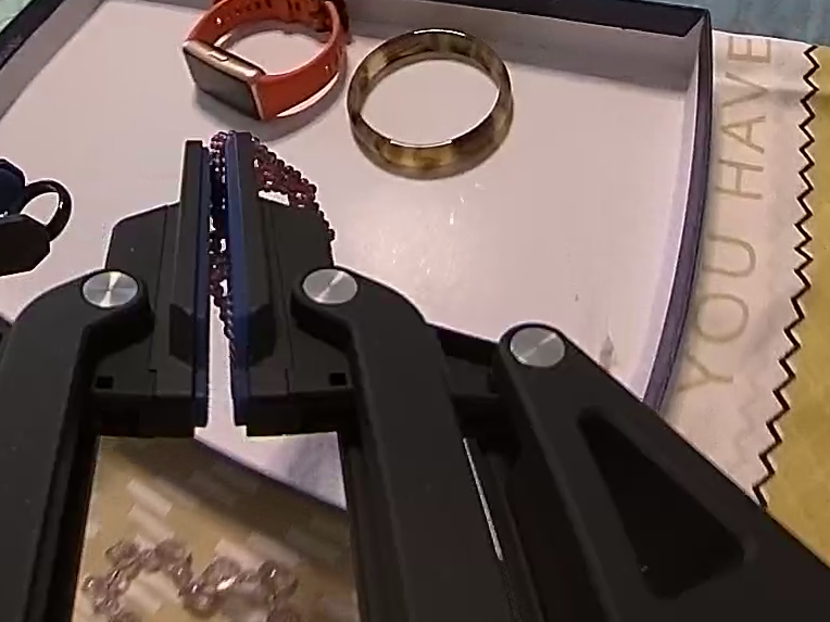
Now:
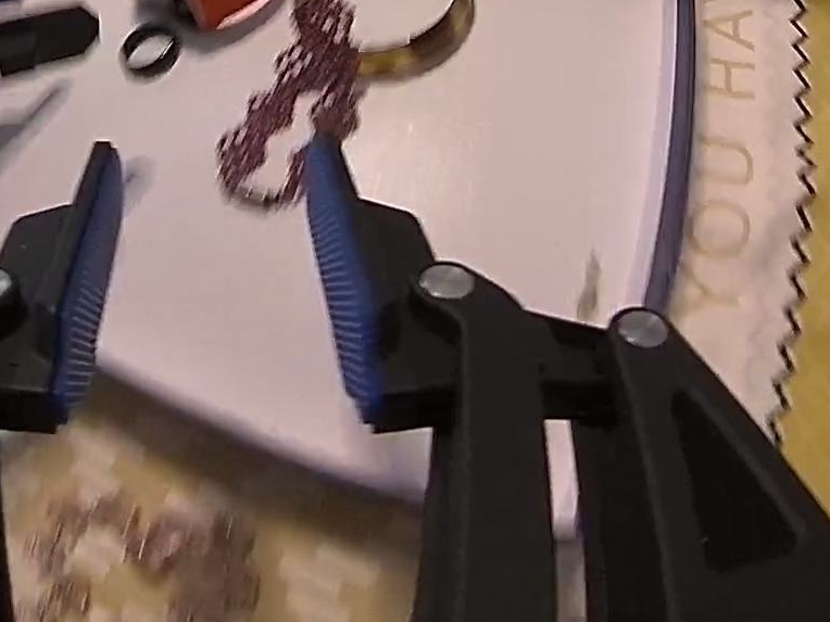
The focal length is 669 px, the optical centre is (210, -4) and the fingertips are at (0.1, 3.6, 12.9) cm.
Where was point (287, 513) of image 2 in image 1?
[328, 558]
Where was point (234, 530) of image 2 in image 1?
[280, 573]
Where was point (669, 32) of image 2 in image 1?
[688, 140]
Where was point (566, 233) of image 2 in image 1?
[581, 316]
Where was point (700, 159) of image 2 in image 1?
[707, 254]
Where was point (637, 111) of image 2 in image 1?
[653, 210]
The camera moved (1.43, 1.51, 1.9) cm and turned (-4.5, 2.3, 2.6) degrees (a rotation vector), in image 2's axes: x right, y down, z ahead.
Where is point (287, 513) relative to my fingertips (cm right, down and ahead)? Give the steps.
Match in image 1: (328, 558)
Lens distortion: too large to triangulate
Depth by eye ≈ 12.4 cm
Right of the camera ≈ 1.9 cm
Down from the camera ≈ 12.4 cm
Offset = (right, down, depth) - fingertips = (1.9, 12.4, 12.4) - (0.1, 3.6, 12.9) = (1.8, 8.8, -0.5) cm
Between the fingers? no
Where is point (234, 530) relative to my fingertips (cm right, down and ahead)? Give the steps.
Match in image 1: (280, 573)
Lens distortion: too large to triangulate
Depth by eye ≈ 12.4 cm
Right of the camera ≈ 0.6 cm
Down from the camera ≈ 13.0 cm
Offset = (right, down, depth) - fingertips = (0.6, 13.0, 12.4) - (0.1, 3.6, 12.9) = (0.5, 9.4, -0.5) cm
Between the fingers? no
